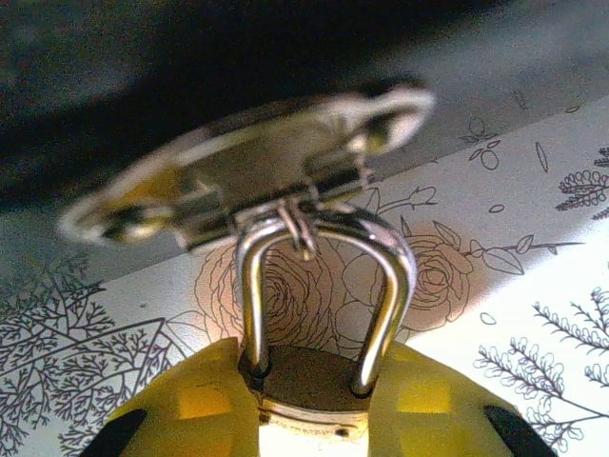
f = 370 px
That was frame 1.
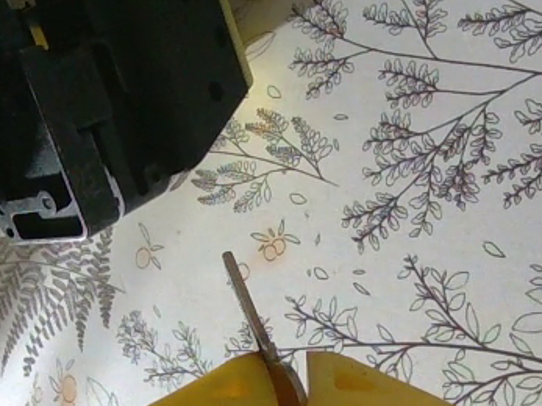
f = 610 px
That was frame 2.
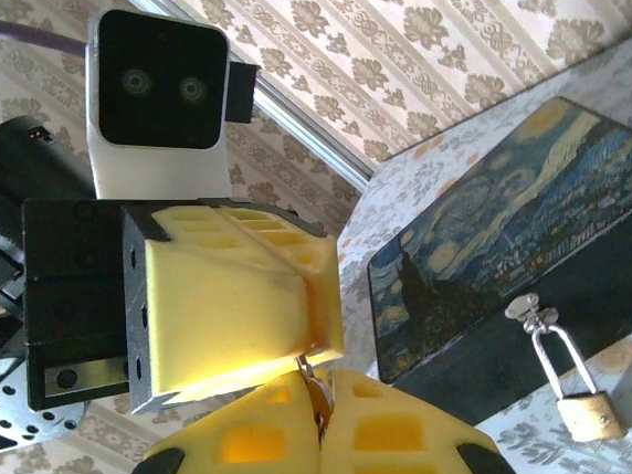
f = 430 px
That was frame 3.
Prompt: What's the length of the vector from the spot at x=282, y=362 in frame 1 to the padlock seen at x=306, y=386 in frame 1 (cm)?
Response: 0.9

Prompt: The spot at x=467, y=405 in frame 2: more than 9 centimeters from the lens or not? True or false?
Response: true

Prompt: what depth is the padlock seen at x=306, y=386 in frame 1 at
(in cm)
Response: 8.7

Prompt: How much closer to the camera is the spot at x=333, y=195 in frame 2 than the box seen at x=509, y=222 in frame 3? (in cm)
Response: 15.0

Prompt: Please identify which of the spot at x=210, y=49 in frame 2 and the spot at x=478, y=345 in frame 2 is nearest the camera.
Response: spot at x=478, y=345 in frame 2

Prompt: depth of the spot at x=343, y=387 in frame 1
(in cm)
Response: 8.7

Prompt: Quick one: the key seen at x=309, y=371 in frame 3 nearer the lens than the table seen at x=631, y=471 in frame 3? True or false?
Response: true

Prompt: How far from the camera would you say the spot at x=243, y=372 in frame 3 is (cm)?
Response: 8.8

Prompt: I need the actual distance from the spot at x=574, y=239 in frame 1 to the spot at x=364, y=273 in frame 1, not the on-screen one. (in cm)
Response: 5.9

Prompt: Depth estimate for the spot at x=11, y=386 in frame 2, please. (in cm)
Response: 28.3

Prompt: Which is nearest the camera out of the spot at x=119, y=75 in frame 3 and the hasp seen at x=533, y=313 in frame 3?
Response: spot at x=119, y=75 in frame 3

